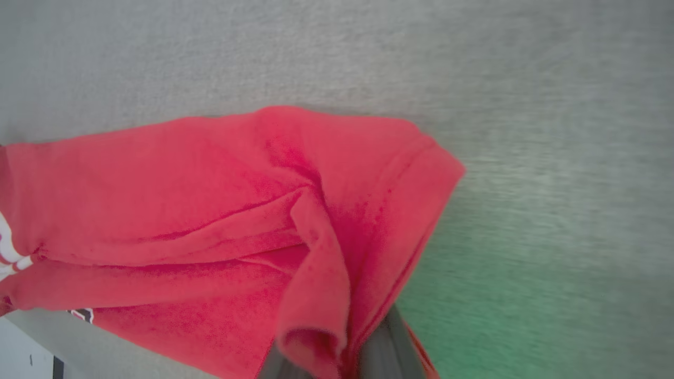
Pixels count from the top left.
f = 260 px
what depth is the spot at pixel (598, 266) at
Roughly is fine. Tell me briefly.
From the lens, the spot at pixel (598, 266) is about 83 millimeters away.
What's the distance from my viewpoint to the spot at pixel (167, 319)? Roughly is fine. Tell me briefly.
The spot at pixel (167, 319) is at a depth of 148 millimeters.
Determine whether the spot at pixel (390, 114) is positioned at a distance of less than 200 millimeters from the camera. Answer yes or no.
Yes
